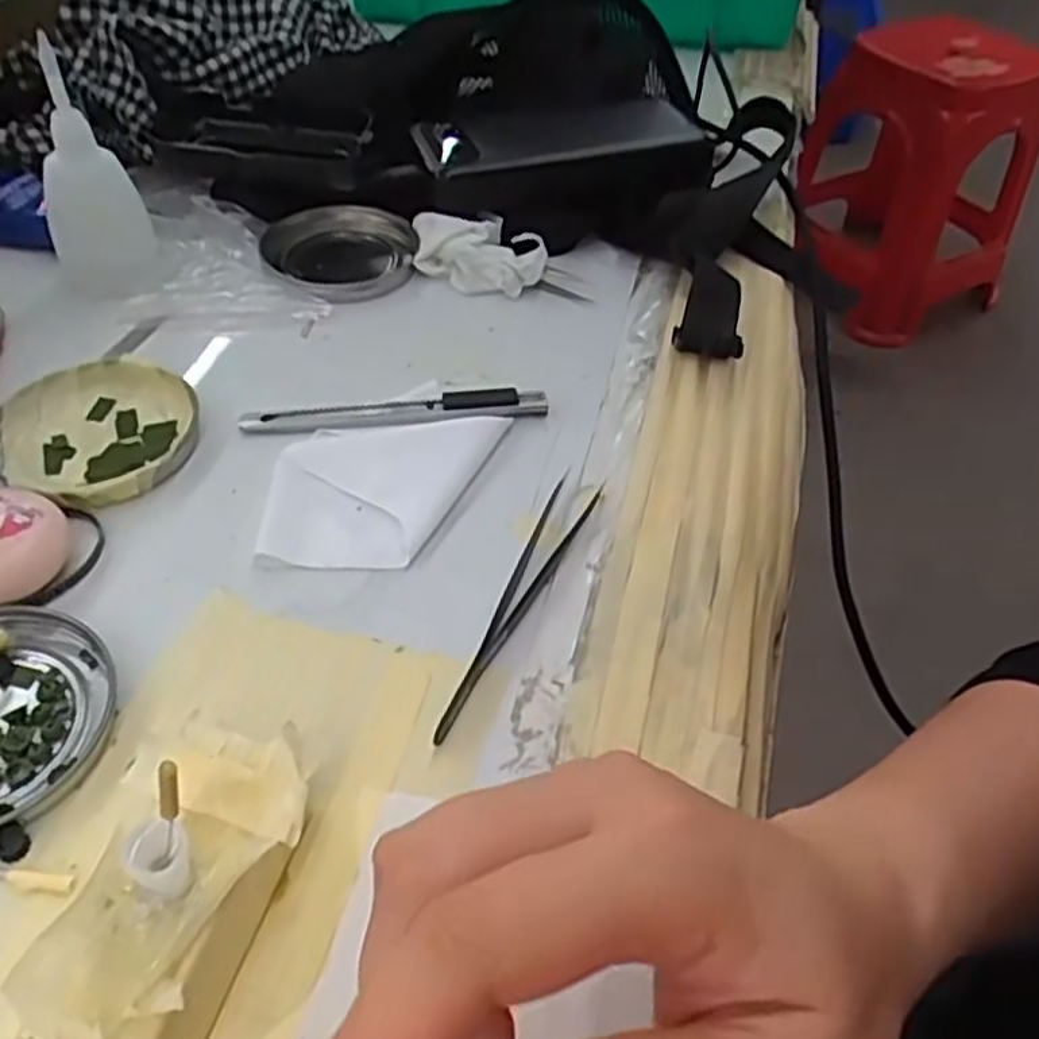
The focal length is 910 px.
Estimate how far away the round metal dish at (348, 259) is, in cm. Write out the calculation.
Opposite edges: (259, 249), (418, 249)
Actual size across the line of sight ~ 8.0 cm
Size in the image = 418 - 259 = 159 px
Depth = focal length * actual size / size in the image = 910 * 8.0 / 159 = 45.8 cm
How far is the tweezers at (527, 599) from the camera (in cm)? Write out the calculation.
Opposite edges: (601, 486), (432, 742)
Actual size across the line of sight ~ 10.8 cm
Size in the image = sqrt((601 - 432)**2 + (742 - 486)**2) = 307 px
Depth = focal length * actual size / size in the image = 910 * 10.8 / 307 = 32.0 cm
